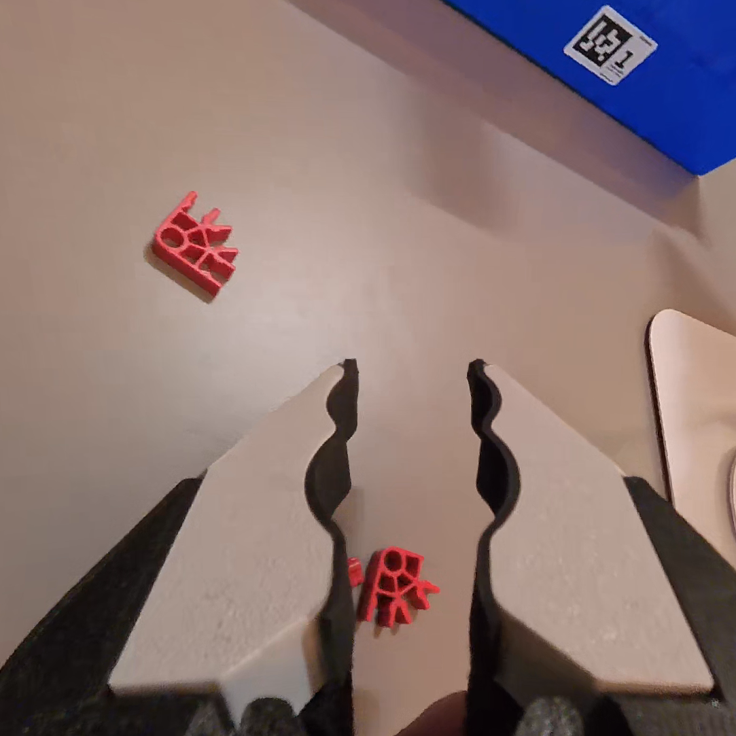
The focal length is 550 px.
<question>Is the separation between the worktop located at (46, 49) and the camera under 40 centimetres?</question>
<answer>Yes</answer>
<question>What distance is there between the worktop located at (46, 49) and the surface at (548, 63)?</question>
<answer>24.8 centimetres</answer>
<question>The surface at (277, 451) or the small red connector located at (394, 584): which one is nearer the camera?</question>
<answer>The surface at (277, 451)</answer>
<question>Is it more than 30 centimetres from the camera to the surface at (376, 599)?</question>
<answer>No</answer>
